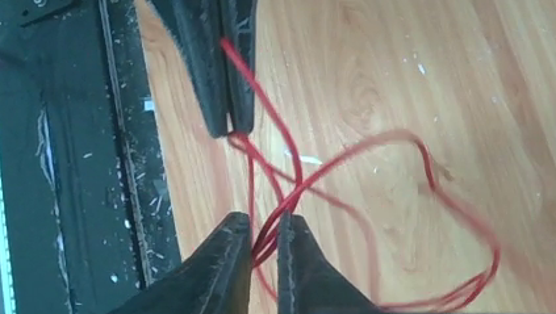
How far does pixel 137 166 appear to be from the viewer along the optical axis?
1.521 ft

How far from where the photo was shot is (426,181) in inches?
15.17

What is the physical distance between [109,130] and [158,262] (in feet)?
0.389

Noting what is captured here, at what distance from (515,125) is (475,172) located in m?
0.041

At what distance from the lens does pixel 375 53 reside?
41.3cm

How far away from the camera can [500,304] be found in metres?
0.357

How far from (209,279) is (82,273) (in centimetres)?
39.2

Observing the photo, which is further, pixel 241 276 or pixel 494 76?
pixel 494 76

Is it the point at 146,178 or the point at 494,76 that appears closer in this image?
the point at 494,76

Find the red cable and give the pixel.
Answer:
[430, 175]

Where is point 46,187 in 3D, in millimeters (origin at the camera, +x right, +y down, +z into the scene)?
(-196, 26, 479)

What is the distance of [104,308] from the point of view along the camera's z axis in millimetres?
445

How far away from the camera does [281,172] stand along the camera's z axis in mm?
416

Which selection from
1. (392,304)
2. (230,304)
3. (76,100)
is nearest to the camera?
(230,304)

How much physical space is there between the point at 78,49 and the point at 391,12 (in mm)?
273

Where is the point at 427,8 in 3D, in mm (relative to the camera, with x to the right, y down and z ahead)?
(108, -107, 406)

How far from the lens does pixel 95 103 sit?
48.3 cm

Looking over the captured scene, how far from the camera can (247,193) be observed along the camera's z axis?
426 mm
